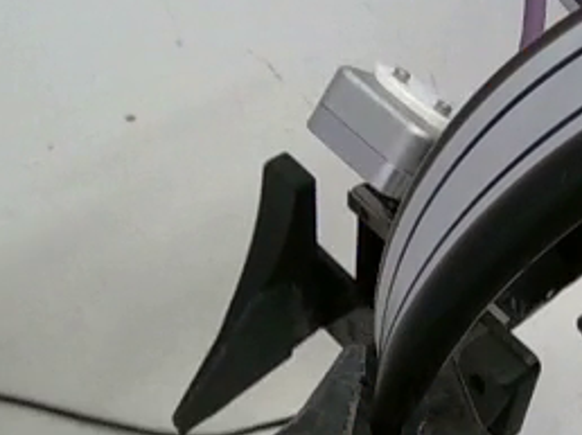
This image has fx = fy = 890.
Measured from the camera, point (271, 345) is 37.9 cm away.
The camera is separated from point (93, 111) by 62.5 cm.
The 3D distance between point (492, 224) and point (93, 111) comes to 55.1 cm.
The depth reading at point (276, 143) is 64.5 cm.
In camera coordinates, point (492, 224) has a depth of 10.0 cm.
